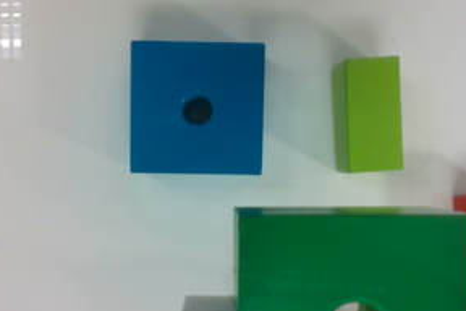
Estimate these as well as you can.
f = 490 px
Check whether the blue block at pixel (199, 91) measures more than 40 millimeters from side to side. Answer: Yes
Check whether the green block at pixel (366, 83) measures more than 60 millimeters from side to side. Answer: No
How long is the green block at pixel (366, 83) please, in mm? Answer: In the real world, the longest dimension of the green block at pixel (366, 83) is about 58 millimeters.
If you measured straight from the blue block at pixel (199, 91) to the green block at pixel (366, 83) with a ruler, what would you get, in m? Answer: The Euclidean distance from the blue block at pixel (199, 91) to the green block at pixel (366, 83) measures 0.087 meters.
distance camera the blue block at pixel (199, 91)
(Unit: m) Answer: The distance from the camera to the blue block at pixel (199, 91) is 0.260 meters.
